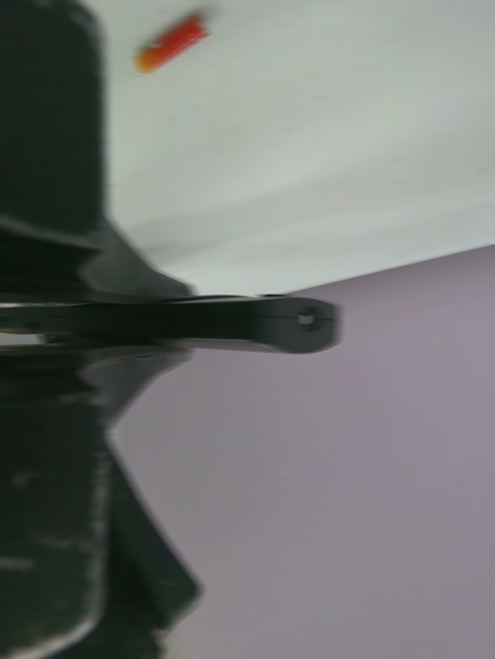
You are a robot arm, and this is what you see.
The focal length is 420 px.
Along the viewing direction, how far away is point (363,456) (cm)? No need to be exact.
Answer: I'd say 67 cm.
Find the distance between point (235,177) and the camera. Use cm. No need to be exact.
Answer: 36 cm from the camera.
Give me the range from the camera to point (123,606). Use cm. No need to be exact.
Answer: Close to 18 cm.
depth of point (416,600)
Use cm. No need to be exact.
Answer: Maybe 60 cm.
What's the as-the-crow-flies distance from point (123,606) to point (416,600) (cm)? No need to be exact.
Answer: Best guess: 58 cm.
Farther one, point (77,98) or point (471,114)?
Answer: The farther one is point (471,114).
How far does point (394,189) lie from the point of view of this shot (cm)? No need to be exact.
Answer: Approximately 42 cm.
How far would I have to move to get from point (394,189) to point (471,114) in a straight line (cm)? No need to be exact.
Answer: Estimated: 10 cm.
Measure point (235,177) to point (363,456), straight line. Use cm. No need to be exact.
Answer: That's roughly 50 cm.
